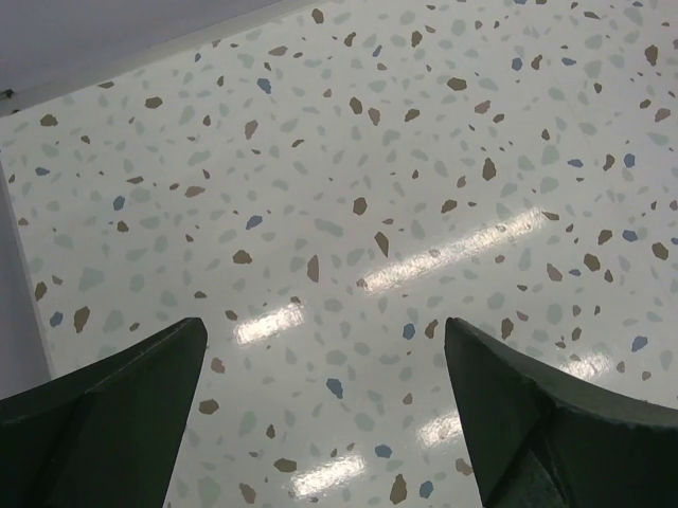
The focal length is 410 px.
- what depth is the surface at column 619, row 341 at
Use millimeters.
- It's about 398 millimeters away.
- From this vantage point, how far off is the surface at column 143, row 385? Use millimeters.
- 101 millimeters from the camera.
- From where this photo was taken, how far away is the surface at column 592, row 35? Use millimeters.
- Estimated at 455 millimeters.
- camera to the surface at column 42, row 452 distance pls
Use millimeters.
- The surface at column 42, row 452 sits about 68 millimeters away.
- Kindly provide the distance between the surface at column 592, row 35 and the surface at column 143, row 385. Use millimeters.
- ~556 millimeters
